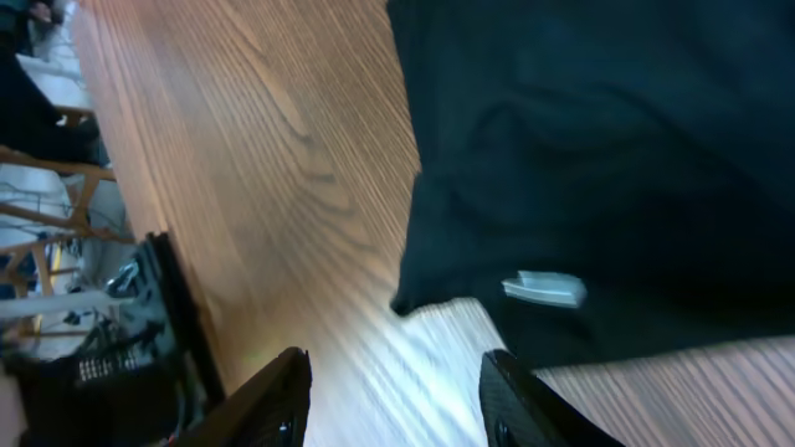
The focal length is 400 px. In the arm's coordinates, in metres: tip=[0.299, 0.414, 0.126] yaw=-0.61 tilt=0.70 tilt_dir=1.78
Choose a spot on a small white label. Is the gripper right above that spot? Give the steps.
Small white label: pixel (543, 288)
Going straight down, the gripper lands at: (527, 297)
Error right in the picture ≈ 0.007 m
Error up in the picture ≈ 0.005 m
Picture right, in the arm's axes = (cos(yaw), sin(yaw)) = (cos(-0.61), sin(-0.61)) = (0.820, -0.573)
Picture up, in the arm's axes = (-sin(yaw), cos(yaw)) = (0.573, 0.820)
Move = error right × picture right + error up × picture up = 0.007 × (0.820, -0.573) + 0.005 × (0.573, 0.820) = (0.009, 0.000) m
Target = tip + move = (0.299, 0.414) + (0.009, 0.000) = (0.308, 0.414) m
Length of the move = √(0.009² + 0.000²) = 0.009 m
Lined up (within 0.02 m)? 0.009 < 0.02, so yes
